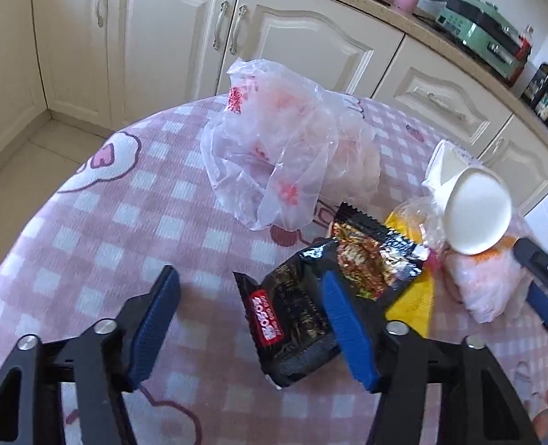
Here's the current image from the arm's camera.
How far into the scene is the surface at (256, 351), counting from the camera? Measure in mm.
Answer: ~108 mm
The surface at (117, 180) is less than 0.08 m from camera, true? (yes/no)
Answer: no
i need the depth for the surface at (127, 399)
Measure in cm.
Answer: ~8.7 cm
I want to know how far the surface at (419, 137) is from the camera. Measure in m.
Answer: ~0.274 m
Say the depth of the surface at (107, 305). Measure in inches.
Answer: ~4.1 in
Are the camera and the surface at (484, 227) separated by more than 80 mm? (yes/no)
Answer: yes
